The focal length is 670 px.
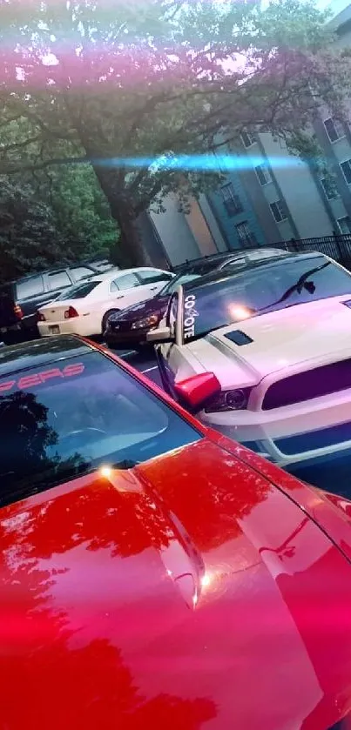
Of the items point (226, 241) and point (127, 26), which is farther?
point (226, 241)

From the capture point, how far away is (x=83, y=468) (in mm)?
2828

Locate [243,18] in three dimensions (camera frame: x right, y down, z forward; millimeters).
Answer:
(1807, -9218, 17688)

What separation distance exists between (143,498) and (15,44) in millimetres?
17978

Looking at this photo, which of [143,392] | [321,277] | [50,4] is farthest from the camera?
[50,4]

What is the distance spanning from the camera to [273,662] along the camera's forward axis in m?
1.56

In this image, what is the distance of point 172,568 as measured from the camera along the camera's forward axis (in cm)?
195

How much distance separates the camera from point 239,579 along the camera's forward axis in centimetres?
185

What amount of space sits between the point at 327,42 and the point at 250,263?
48.7 feet

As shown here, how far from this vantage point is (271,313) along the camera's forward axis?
5.40m

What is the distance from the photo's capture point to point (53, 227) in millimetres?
26391

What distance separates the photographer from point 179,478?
2.53 metres

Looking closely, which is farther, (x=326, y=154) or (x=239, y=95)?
(x=326, y=154)

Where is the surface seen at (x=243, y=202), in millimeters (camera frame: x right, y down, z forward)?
(3457, -8288, 33844)

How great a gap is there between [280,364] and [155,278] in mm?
10987

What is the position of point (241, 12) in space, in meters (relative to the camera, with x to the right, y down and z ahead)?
(1.75, -9.32, 17.58)

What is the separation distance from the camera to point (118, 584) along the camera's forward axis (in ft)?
6.39

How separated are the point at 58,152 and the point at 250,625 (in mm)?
24565

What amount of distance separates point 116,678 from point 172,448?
1331 millimetres

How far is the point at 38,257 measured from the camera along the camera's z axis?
25.9 meters

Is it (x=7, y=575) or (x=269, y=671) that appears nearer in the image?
(x=269, y=671)

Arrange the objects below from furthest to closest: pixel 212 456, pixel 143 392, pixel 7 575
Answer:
pixel 143 392, pixel 212 456, pixel 7 575

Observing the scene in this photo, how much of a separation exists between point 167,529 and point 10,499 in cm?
85
